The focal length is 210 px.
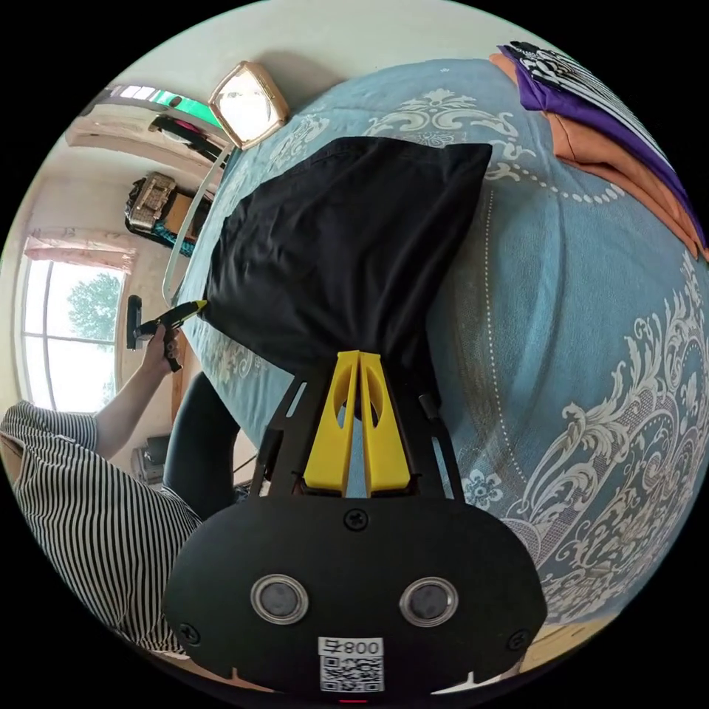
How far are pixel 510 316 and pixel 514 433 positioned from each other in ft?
0.349

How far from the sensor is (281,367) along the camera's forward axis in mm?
303

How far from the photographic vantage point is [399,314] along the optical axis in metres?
0.205

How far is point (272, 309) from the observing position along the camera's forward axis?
33.4 cm

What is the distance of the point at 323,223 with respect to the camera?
11.21 inches

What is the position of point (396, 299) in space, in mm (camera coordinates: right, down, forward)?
(40, -62, 207)

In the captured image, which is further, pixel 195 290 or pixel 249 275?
pixel 195 290

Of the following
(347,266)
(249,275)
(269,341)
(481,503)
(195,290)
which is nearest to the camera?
(481,503)

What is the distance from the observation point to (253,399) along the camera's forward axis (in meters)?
0.364

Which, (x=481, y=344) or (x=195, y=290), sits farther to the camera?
(x=195, y=290)

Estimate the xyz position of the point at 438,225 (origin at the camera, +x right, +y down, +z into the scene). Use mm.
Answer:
(85, -141, 182)

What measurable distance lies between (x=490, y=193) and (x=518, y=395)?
8.82 inches

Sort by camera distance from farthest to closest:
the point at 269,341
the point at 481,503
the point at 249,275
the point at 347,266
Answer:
the point at 249,275 > the point at 269,341 > the point at 347,266 > the point at 481,503

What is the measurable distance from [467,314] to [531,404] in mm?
102

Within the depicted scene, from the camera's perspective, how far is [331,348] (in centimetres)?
25.0

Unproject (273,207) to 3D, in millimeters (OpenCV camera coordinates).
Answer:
(-195, -354, 381)

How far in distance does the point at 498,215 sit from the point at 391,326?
17.6cm

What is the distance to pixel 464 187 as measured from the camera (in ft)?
0.528

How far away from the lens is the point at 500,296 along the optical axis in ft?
0.531

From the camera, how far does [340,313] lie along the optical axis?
0.249 m

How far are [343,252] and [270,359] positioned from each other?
199 millimetres

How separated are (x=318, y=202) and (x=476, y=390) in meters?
0.366

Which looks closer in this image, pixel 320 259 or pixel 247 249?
pixel 320 259
